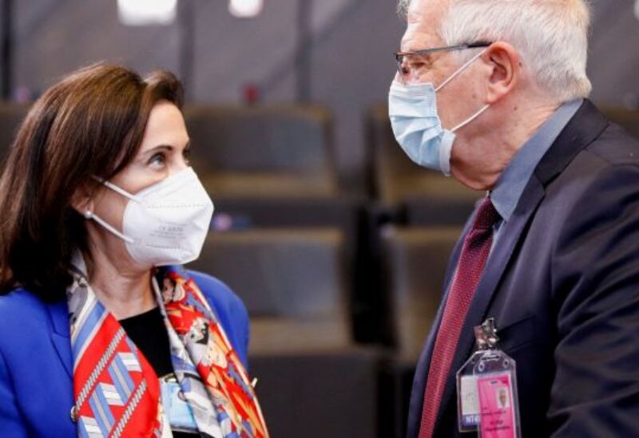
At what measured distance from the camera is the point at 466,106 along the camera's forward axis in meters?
3.61

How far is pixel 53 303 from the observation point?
4062mm

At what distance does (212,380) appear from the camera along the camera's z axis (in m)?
4.21

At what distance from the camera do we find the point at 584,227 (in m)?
3.05

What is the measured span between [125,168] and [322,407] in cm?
258

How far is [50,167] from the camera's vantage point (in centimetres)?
406

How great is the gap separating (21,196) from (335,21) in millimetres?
7140

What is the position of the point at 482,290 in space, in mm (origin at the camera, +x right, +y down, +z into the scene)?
(248, 110, 3404)

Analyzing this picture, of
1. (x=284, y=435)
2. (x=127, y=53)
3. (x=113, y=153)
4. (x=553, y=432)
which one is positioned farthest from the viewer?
(x=127, y=53)

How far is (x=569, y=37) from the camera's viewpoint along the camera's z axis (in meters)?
3.47

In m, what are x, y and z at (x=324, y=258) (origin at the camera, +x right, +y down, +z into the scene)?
(0.02, 0.14, 7.77)

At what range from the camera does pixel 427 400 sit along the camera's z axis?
3.69 meters

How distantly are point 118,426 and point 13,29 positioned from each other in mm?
7212

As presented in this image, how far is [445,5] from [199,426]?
37.4 inches

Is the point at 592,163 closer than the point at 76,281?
Yes

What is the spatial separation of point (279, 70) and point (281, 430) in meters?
4.74

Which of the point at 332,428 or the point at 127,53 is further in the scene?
the point at 127,53

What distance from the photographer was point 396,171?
371 inches

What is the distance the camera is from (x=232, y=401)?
424 centimetres

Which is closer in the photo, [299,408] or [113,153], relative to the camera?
[113,153]

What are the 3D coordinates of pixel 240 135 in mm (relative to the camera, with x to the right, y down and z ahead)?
(-336, -358, 9530)

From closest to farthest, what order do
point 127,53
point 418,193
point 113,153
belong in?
point 113,153, point 418,193, point 127,53

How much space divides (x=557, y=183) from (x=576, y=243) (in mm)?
250
